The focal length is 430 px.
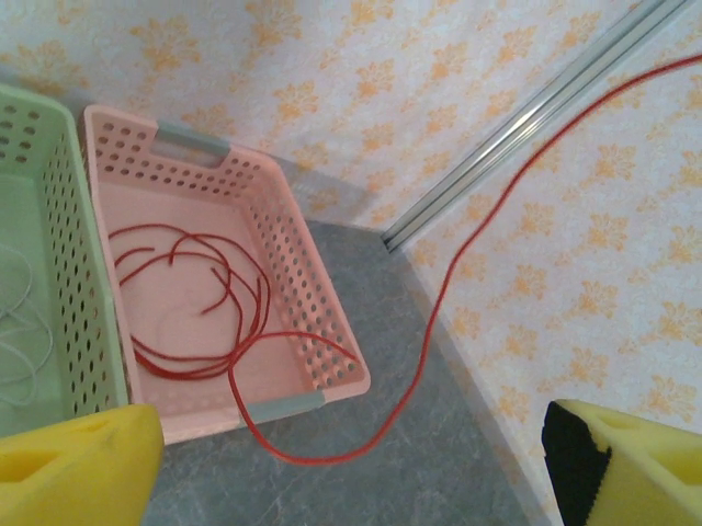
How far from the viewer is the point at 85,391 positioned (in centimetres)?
27.5

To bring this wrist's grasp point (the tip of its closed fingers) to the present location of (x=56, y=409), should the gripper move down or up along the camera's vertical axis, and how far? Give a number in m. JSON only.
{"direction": "down", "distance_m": 0.064}

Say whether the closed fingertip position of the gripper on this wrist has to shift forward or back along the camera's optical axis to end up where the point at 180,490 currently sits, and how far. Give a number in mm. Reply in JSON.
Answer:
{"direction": "forward", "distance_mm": 222}

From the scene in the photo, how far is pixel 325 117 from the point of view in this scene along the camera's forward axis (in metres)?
0.50

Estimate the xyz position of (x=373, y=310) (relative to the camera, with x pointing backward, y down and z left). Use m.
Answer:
(-0.615, 0.066, -0.039)

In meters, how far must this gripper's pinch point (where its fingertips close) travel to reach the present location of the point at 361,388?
0.30

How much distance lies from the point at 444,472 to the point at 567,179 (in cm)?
43.6

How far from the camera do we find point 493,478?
1.859ft

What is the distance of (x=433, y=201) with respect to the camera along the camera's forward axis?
2.411 ft

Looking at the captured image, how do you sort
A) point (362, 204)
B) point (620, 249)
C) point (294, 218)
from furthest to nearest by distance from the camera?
point (362, 204), point (620, 249), point (294, 218)

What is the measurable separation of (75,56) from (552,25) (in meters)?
0.52

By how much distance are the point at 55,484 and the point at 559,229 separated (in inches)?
26.20

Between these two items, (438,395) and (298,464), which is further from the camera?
(438,395)

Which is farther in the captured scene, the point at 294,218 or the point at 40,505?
the point at 294,218

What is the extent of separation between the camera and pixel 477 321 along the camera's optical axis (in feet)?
2.30

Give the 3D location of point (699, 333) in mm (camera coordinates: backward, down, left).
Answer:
(-510, 83, -422)

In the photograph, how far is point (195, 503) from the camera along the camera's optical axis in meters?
0.32

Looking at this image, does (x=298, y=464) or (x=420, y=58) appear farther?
(x=420, y=58)

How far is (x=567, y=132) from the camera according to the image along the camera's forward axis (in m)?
0.62

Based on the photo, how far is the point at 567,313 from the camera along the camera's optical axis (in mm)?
609

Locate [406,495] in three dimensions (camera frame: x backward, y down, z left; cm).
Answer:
(-45.4, 24.5, -6.4)

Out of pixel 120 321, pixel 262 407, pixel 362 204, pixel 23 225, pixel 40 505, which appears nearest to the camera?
pixel 40 505

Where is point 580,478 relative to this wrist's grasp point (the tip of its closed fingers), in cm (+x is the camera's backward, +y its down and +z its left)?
(1.4, 0.5, -4.3)

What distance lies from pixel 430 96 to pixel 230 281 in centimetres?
33.6

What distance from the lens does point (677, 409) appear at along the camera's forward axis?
52.0 centimetres

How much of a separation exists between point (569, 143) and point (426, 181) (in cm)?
21.5
